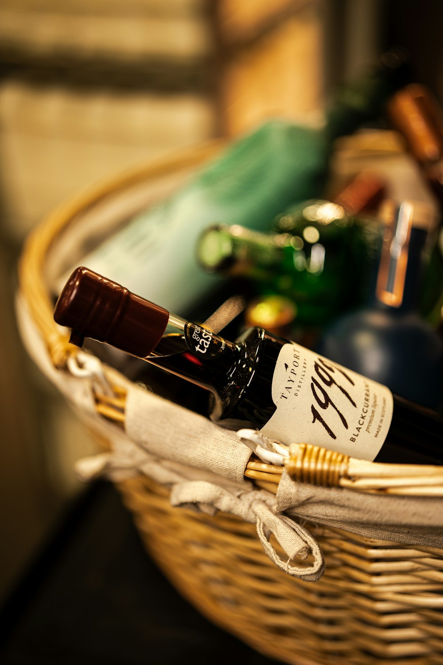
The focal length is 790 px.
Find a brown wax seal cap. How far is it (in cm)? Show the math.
Position in the image: (110, 314)
Edges: (60, 294), (161, 335)
Span in the image = sqrt((161 - 60)^2 + (335 - 294)^2) = 109 px
True span ≈ 5.2 cm
Depth = focal length * true span / span in the image = 790 * 5.2 / 109 = 37.7 cm
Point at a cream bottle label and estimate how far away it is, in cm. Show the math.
Position in the image: (327, 405)
Edges: (273, 379), (386, 433)
Span in the image = sqrt((386 - 273)^2 + (433 - 379)^2) = 125 px
True span ≈ 6.4 cm
Depth = focal length * true span / span in the image = 790 * 6.4 / 125 = 40.4 cm
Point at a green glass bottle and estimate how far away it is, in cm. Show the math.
Position in the image: (234, 197)
Edges: (117, 279), (398, 69)
Span in the image = sqrt((398 - 117)^2 + (279 - 69)^2) = 351 px
True span ≈ 27.5 cm
Depth = focal length * true span / span in the image = 790 * 27.5 / 351 = 61.9 cm
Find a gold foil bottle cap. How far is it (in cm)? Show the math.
Position in the image: (271, 313)
Edges: (244, 314), (296, 313)
Span in the image = sqrt((296 - 244)^2 + (314 - 313)^2) = 52 px
True span ≈ 3.6 cm
Depth = focal length * true span / span in the image = 790 * 3.6 / 52 = 54.7 cm
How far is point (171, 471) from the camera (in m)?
0.429
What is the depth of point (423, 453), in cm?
43.0
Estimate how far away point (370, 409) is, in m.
0.408
